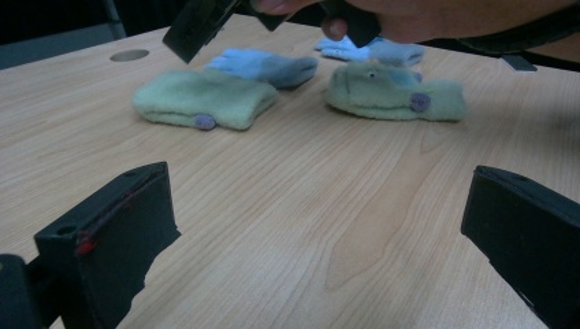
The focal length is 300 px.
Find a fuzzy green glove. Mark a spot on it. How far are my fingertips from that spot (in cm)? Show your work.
Where the fingertips would meet: pixel (315, 184), depth ≈ 11.4 cm
Fuzzy green glove: pixel (379, 92), depth ≈ 24.3 cm
Forward = object depth - fingertip depth = 24.3 - 11.4 = 12.9 cm
Right of the fingertips ≈ 6.4 cm
Down from the fingertips ≈ -6.7 cm
Total distance = √(forward² + right² + down²) = √(12.9² + 6.4² + (-6.7)²) = 15.9 cm
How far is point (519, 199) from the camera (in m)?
0.071
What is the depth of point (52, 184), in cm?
19.5
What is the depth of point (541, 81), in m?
0.313
